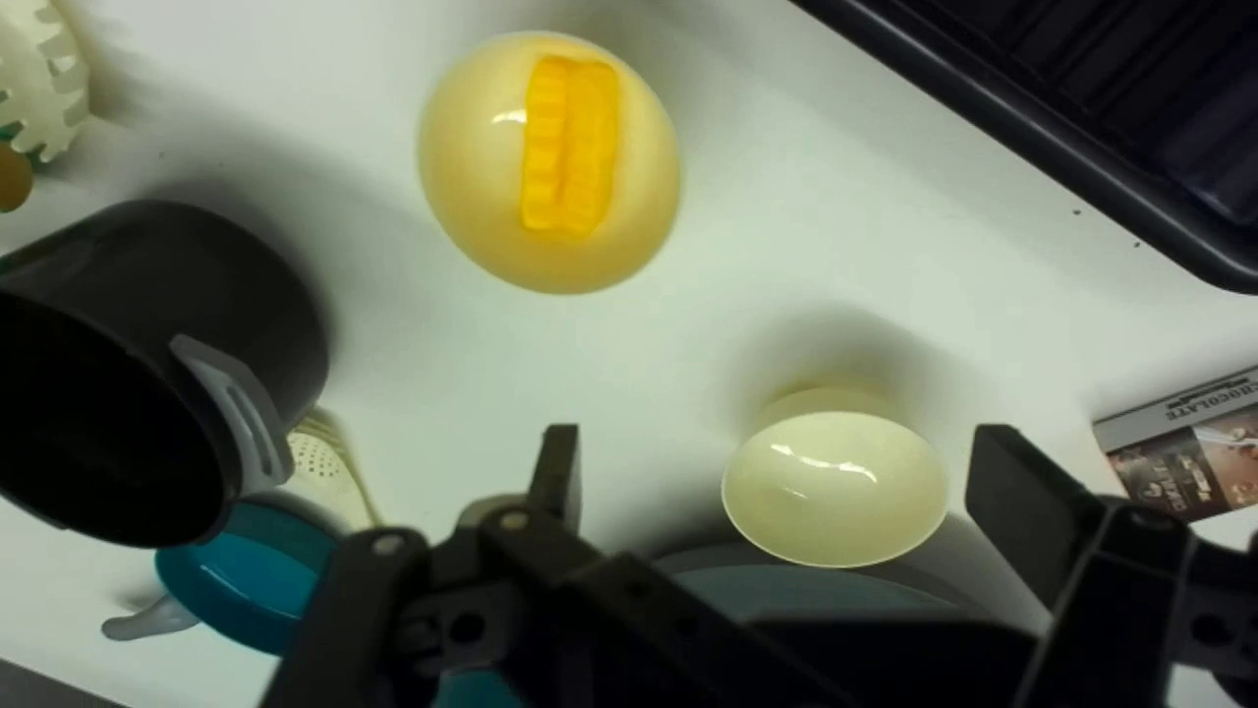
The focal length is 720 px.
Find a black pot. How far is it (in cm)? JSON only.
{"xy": [197, 286], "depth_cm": 24.9}
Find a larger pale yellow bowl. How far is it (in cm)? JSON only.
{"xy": [461, 187], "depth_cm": 23.5}
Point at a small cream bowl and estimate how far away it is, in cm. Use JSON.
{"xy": [836, 486], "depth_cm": 30.2}
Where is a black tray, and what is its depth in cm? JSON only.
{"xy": [1061, 129], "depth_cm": 19.0}
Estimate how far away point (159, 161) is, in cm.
27.4
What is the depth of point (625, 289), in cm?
27.6
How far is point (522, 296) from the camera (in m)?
0.286
